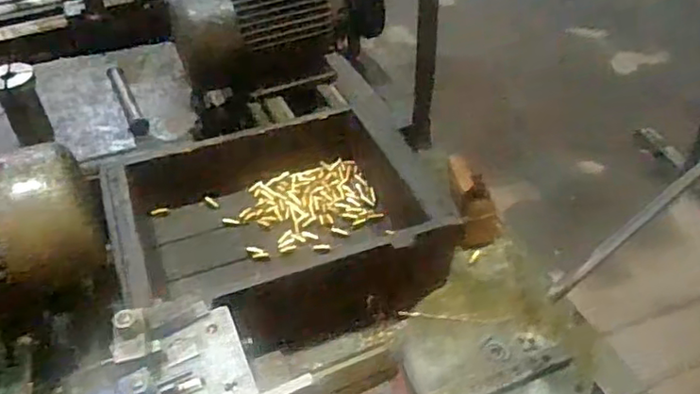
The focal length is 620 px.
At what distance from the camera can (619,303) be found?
1821 millimetres

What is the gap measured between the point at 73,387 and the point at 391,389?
16.84 inches

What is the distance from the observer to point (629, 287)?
1847mm

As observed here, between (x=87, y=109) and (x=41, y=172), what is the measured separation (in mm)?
373

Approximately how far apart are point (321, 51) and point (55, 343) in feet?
1.98

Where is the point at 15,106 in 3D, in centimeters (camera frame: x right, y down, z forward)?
(-48.7, -13.1, 90.4)

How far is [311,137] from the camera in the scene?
1.07m

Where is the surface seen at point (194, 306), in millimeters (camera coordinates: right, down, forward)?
(-152, 108, 608)

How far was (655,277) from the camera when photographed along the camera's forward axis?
73.04 inches

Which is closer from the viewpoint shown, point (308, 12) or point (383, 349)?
point (383, 349)

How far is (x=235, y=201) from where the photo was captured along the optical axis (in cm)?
95.9

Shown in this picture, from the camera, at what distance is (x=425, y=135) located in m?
1.07

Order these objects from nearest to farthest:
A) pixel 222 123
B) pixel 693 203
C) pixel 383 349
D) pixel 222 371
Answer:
pixel 222 371, pixel 383 349, pixel 222 123, pixel 693 203

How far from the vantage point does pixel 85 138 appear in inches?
38.24

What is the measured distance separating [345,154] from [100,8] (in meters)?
0.52

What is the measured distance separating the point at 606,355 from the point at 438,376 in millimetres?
318

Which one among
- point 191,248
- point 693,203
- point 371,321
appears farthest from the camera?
point 693,203

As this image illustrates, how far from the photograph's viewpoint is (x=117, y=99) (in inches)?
40.79

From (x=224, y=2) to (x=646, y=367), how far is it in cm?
149.9

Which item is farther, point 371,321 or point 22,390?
point 371,321

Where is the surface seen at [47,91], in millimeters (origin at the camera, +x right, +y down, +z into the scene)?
(-508, -177, 1042)

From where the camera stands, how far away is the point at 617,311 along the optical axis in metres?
1.81
